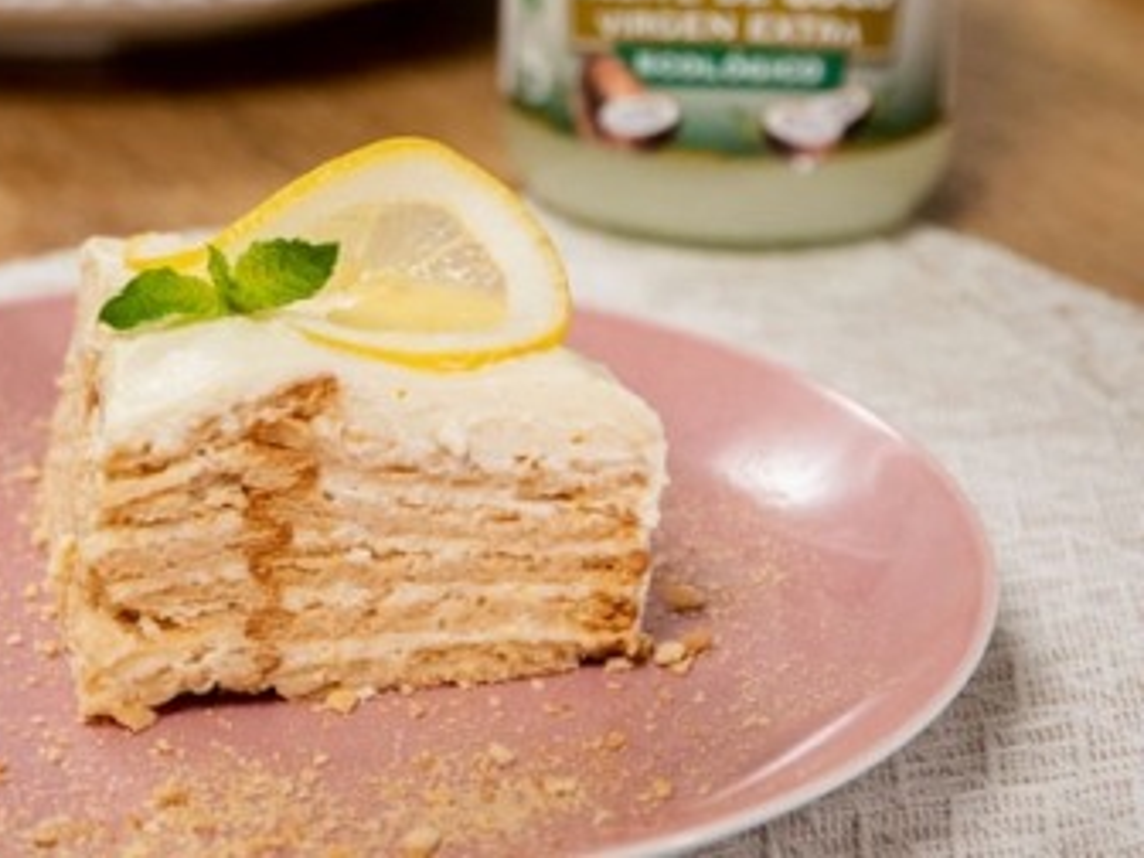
Question: From the camera's point of view, is point (747,379) more than 100 cm away?
Answer: Nope

Question: Tell me how far into the scene the cake slice on plate at (342,454) sits, measured from the camera.
Answer: ~64.3 cm

Question: Where along the depth axis is point (553,556), counting from the camera?
Answer: ~65.1 cm

Question: how far away is the lemon wedge at (410,257) from the camera in this shot
Answer: ~66.0 cm

Question: Point (481,205) — depth?
Answer: ~65.7 cm

